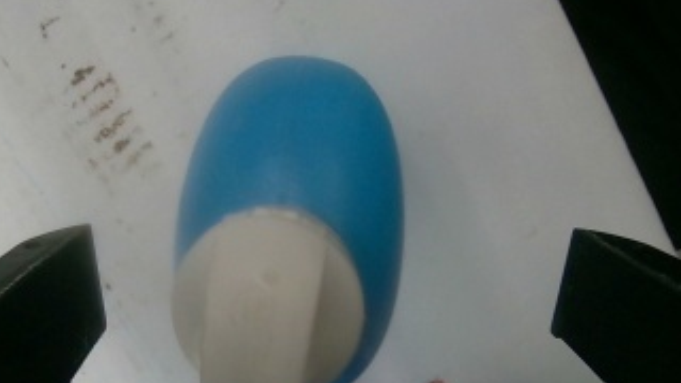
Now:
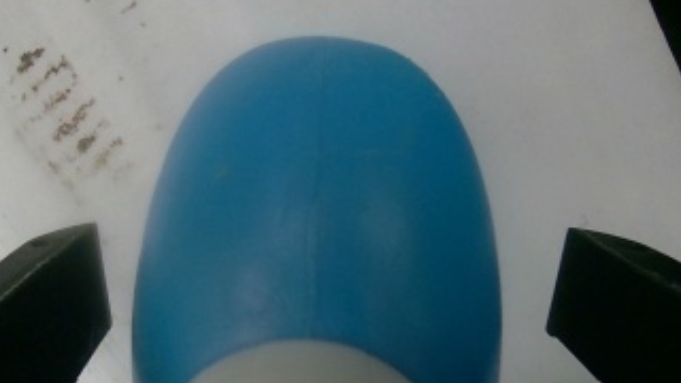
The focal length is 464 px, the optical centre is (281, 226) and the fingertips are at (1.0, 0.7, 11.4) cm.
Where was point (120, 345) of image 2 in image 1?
[135, 322]
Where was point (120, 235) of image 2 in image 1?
[145, 223]
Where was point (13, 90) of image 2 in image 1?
[66, 99]
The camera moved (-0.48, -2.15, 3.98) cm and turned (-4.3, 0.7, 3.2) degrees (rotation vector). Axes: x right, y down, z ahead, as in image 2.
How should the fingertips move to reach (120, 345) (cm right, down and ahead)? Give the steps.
Match in image 1: (135, 322)
Lens distortion: small
With the camera's turn undone = (135, 322) rotated by (4.3, -0.7, -3.2) degrees = (135, 295)
Disparity in y = 295 - 345 = -50 px
Pixels from centre = 295 - 226 = 69 px
Depth = (focal length × move down - pixels from centre × move ahead) / disparity = (464 × (-2.15) - 69 × 3.98) / (-50) = (-997.6 - 274.62) / (-50) = -1272.22 / (-50) = 25.4 cm
Right of the camera = (x - centre x) × depth / focal length = (120 - 281) × 25.4 / 464 = -8.8 cm
Down from the camera = (y - centre y) × depth / focal length = (345 - 226) × 25.4 / 464 = 6.5 cm
From the fingertips = (right, down, depth) - fingertips = (-8.8, 6.5, 25.4) - (1.0, 0.7, 11.4) = (-9.8, 5.8, 14.0) cm
Between the fingers? no
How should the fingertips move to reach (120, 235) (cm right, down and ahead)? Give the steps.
Match in image 1: (145, 223)
Lens distortion: small
With the camera's turn undone = (145, 223) rotated by (4.3, -0.7, -3.2) degrees = (138, 196)
Disparity in y = 196 - 235 = -39 px
Pixels from centre = 196 - 226 = -30 px
Depth = (focal length × move down - pixels from centre × move ahead) / disparity = (464 × (-2.15) - (-30) × 3.98) / (-39) = (-997.6 - (-119.4)) / (-39) = -878.2 / (-39) = 22.5 cm
Right of the camera = (x - centre x) × depth / focal length = (120 - 281) × 22.5 / 464 = -7.8 cm
Down from the camera = (y - centre y) × depth / focal length = (235 - 226) × 22.5 / 464 = 0.4 cm
From the fingertips = (right, down, depth) - fingertips = (-7.8, 0.4, 22.5) - (1.0, 0.7, 11.4) = (-8.8, -0.3, 11.1) cm
Between the fingers? no
